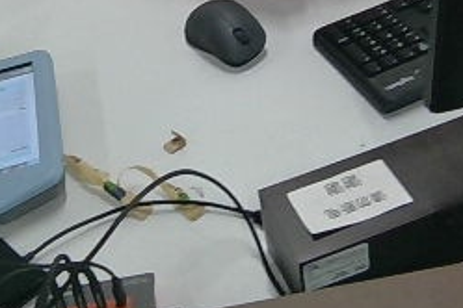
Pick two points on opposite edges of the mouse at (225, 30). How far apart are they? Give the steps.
Real span ≈ 6.4 cm
Opposite edges: (213, 54), (241, 4)
Span in the image = √((241 − 213)² + (54 − 4)²) = 57 px
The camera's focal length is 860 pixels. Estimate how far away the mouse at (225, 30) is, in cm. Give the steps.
Distance = focal length × real span ÷ span in the image = 860 × 6.4 ÷ 57 = 96.6 cm
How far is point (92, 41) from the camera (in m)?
0.984
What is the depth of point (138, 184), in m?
0.784
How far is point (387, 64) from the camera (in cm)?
83.4
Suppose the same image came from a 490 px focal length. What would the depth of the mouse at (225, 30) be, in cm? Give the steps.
Distance = focal length × real span ÷ span in the image = 490 × 6.4 ÷ 57 = 55.0 cm
